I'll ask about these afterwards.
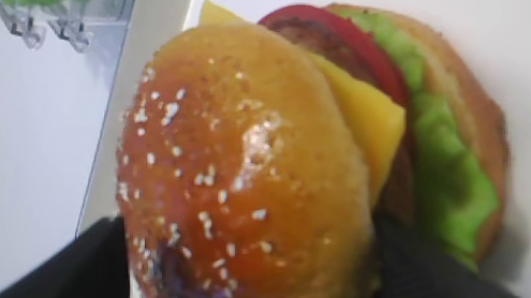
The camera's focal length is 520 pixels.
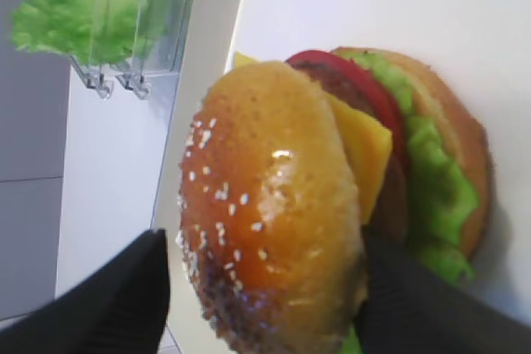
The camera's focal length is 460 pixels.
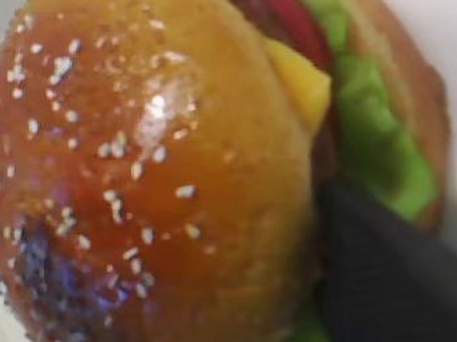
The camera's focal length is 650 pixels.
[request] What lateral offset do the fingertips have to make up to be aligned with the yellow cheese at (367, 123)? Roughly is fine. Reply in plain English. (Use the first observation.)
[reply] Centering the tool tip on the yellow cheese at (367, 123) calls for a sideways translation of 1 inch to the right.
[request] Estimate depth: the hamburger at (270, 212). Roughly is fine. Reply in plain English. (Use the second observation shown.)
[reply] The hamburger at (270, 212) has a depth from the camera of 4 inches.
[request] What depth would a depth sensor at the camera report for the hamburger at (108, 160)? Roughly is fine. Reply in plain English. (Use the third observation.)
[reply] The hamburger at (108, 160) appears at a camera distance of 4 inches.
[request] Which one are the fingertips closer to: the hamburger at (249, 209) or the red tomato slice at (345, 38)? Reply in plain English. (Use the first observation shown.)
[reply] Of the hamburger at (249, 209) and the red tomato slice at (345, 38), the one closer to the gripper's fingertips is the hamburger.
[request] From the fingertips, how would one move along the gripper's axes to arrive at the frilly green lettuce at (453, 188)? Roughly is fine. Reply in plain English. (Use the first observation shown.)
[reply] To land the fingertips on the frilly green lettuce at (453, 188), translate the gripper 2 inches to the right, 1 inch up and 1 inch forward.
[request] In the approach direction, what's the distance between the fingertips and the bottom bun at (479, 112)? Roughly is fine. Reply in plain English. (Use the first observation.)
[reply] Ignoring sideways offset, the bottom bun at (479, 112) is ahead of the fingertips along the tool axis by 1 inch.
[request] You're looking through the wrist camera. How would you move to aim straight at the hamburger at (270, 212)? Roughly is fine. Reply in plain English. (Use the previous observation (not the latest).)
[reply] The end effector points straight at the hamburger at (270, 212) after shifting 0 inches to the right and 1 inch up.
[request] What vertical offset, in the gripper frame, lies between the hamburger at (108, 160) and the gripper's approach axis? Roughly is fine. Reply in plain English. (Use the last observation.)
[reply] To line the gripper up with the hamburger at (108, 160) in its own frame, it must move 1 inch up.
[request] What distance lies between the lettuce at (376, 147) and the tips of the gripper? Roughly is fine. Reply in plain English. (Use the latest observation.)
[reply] From the fingertips, the distance to the lettuce at (376, 147) comes to 2 inches.
